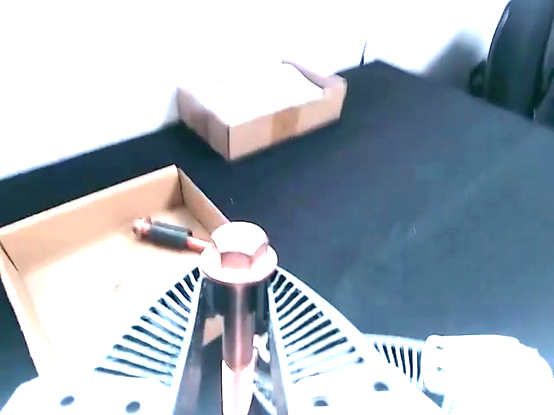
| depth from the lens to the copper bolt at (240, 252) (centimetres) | 10.2 |
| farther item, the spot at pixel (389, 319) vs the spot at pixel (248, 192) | spot at pixel (248, 192) |
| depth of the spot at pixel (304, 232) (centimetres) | 39.5 |
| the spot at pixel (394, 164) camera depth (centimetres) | 50.2 |
